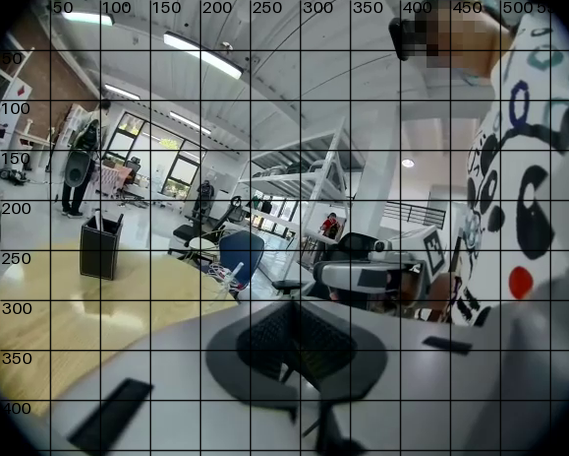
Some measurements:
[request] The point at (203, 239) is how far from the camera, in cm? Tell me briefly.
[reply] 161 centimeters, roughly.
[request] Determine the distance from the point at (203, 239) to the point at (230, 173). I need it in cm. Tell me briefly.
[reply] They're about 414 centimeters apart.
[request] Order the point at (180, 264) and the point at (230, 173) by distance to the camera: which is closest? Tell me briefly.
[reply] I'd say the point at (180, 264).
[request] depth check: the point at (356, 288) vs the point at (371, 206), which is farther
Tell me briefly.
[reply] The point at (371, 206) is further.
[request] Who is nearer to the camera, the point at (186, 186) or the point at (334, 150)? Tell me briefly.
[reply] Closer: the point at (334, 150)
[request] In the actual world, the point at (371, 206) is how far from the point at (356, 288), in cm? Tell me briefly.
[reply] About 121 centimeters.
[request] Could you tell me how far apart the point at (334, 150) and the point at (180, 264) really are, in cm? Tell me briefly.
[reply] My estimate is 121 centimeters.
